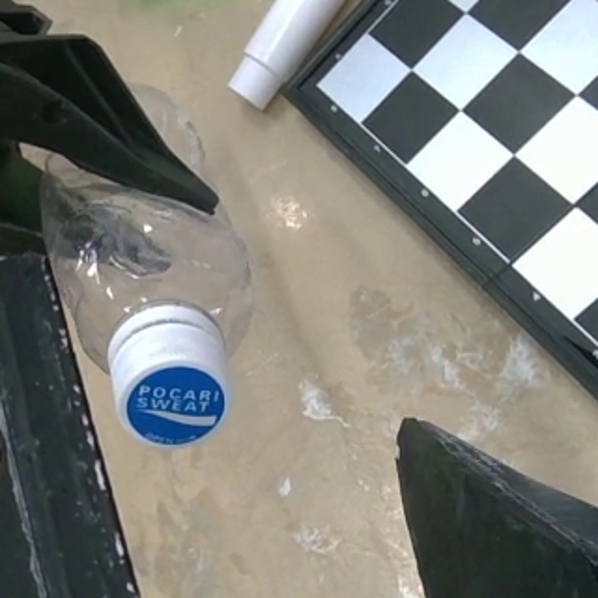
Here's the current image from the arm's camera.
<question>In this picture, how far from the camera is the white cap seen at column 169, row 361?</question>
<answer>Approximately 174 millimetres.</answer>
<question>What left-right shift would put the TCP in line with the white cap seen at column 169, row 361?</question>
<answer>Left by 6 millimetres.</answer>
